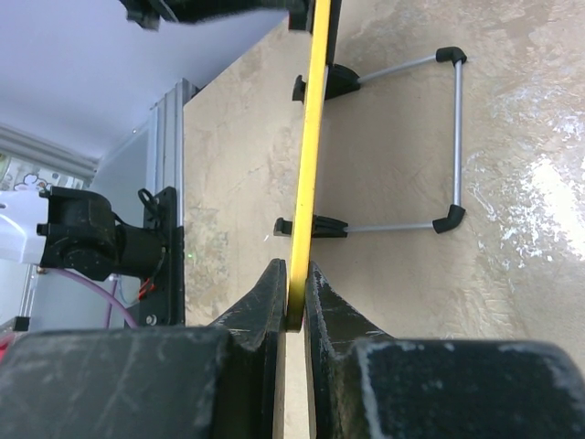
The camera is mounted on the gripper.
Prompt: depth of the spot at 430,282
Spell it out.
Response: Twenty-six centimetres

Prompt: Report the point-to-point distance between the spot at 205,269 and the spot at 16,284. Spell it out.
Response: Fifty-eight centimetres

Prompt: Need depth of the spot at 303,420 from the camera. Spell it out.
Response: Thirty centimetres

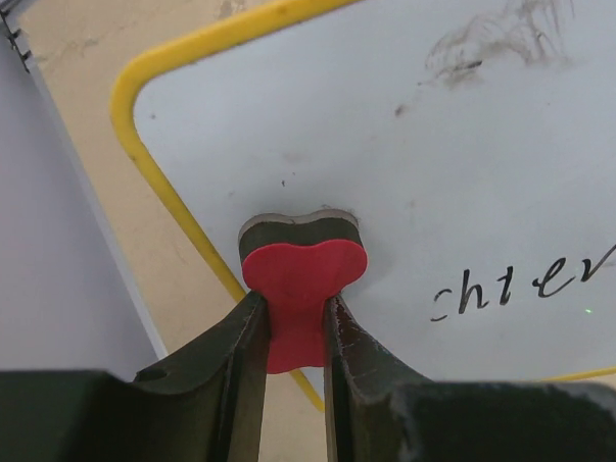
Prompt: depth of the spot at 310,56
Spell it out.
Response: Ten centimetres

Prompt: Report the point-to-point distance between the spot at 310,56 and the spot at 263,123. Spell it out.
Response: Two centimetres

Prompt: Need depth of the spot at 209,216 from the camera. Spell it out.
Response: Thirteen centimetres

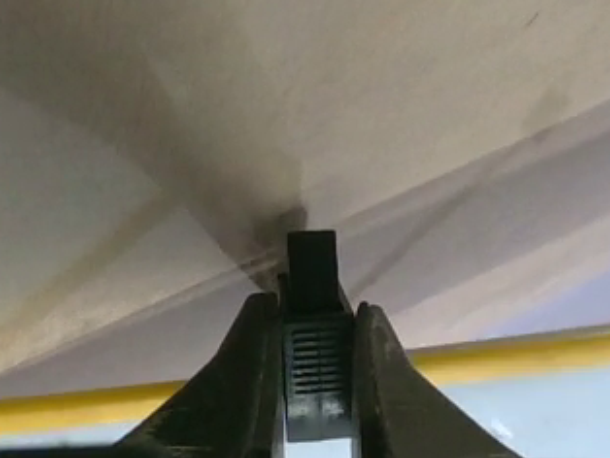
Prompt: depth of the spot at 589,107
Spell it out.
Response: Seventeen centimetres

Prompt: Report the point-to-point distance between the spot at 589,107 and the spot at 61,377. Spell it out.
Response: Thirteen centimetres

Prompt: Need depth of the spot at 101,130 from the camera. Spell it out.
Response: Nine centimetres

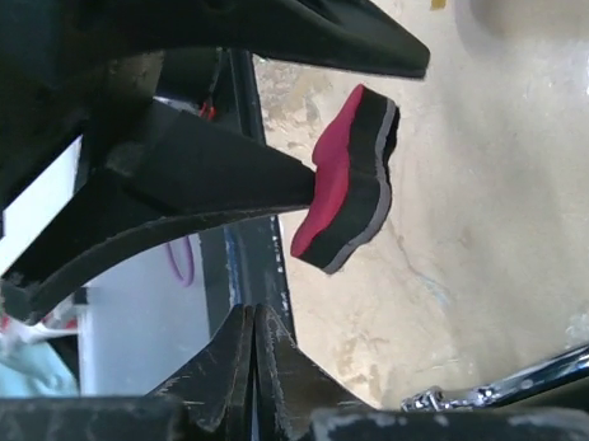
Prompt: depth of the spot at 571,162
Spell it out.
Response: Twenty centimetres

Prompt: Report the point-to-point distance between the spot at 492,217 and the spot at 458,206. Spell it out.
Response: Two centimetres

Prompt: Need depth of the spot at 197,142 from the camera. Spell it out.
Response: Eighteen centimetres

